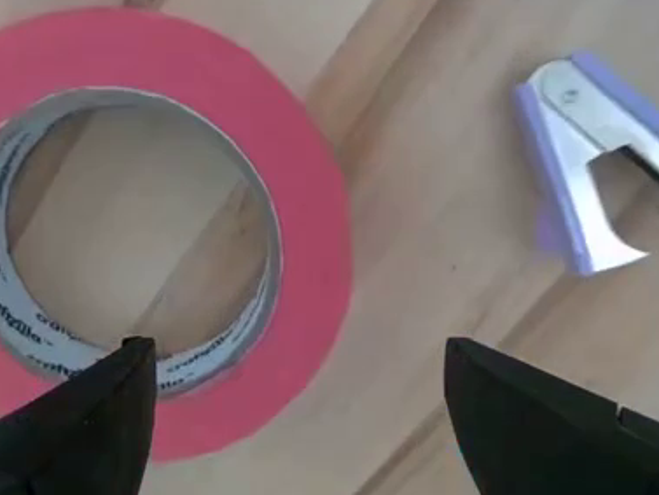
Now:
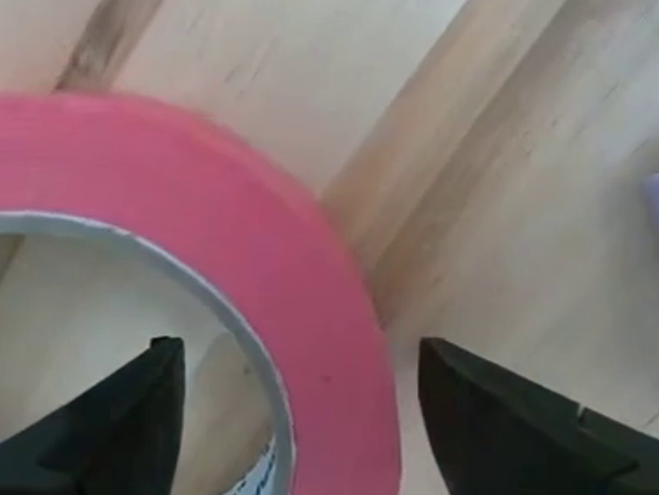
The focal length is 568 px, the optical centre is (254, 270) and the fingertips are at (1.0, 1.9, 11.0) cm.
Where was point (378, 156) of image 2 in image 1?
[339, 71]
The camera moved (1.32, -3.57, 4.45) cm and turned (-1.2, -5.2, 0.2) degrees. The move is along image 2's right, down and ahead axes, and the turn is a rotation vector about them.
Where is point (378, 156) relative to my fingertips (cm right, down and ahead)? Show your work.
Same point in image 1: (339, 71)
Lens distortion: small
With the camera's turn undone = (339, 71) rotated by (1.2, 5.2, -0.2) degrees = (393, 53)
Disparity in y = 53 − 156 = -103 px
Pixels from centre = 53 − 270 = -217 px
Depth = (focal length × move down − pixels from centre × move ahead) ÷ disparity = (568 × (-3.57) − (-217) × 4.45) ÷ (-103) = (-2027.76 − (-965.65)) ÷ (-103) = -1062.11 ÷ (-103) = 10.3 cm
Right of the camera = (x − centre x) × depth ÷ focal length = (378 − 254) × 10.3 ÷ 568 = 2.2 cm
Down from the camera = (y − centre y) × depth ÷ focal length = (156 − 270) × 10.3 ÷ 568 = -2.1 cm
Offset = (right, down, depth) − fingertips = (2.2, -2.1, 10.3) − (1.0, 1.9, 11.0) = (1.2, -4.0, -0.7) cm
Between the fingers? no
